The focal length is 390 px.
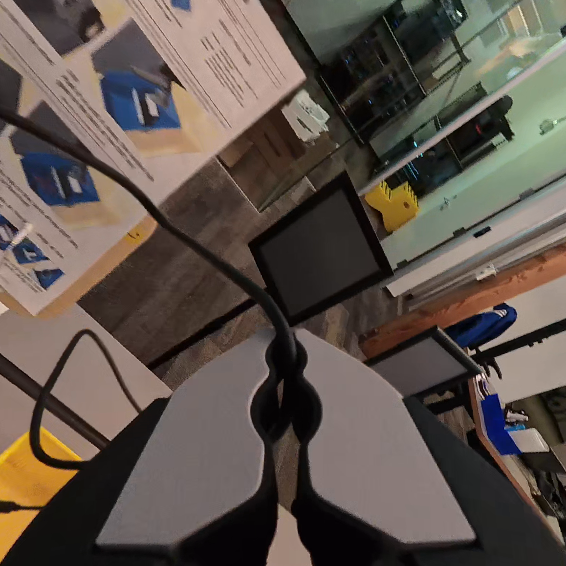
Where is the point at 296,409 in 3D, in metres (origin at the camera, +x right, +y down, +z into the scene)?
(0.004, 0.035, 0.102)

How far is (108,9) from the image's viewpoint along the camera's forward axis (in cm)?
44.1

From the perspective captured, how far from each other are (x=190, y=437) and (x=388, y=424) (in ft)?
0.144

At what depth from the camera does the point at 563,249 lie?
251.2cm

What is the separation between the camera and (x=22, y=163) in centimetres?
45.1

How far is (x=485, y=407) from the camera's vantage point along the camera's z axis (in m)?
2.137

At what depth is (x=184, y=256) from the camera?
6.972 feet

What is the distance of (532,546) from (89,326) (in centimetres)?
74.5

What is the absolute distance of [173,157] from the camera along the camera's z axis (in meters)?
0.464

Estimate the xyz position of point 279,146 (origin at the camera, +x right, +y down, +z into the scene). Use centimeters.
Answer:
(-2.7, -105.6, 351.1)

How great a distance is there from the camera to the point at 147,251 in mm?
1949

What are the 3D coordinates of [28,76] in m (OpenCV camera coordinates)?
(-0.247, -0.191, 0.433)

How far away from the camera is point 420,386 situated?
907mm

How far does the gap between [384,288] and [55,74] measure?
4.271 m

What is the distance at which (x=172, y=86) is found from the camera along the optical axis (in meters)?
0.461
